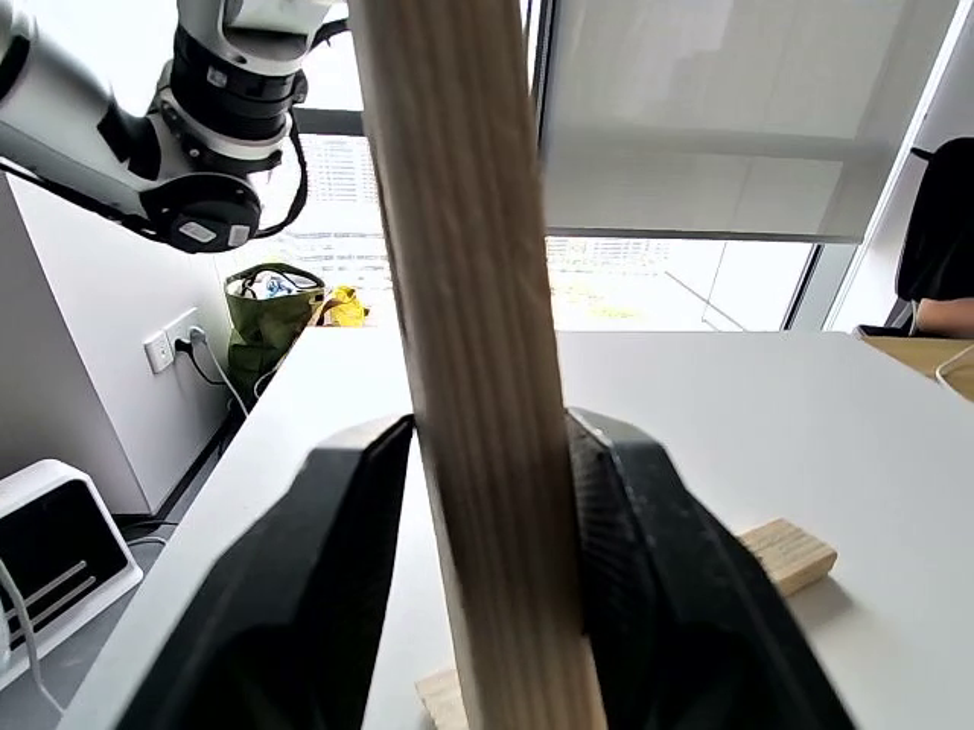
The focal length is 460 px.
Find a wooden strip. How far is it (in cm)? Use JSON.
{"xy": [442, 61], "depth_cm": 7.3}
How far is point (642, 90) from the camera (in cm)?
127.6
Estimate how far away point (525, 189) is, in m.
0.078
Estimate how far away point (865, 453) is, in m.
0.394
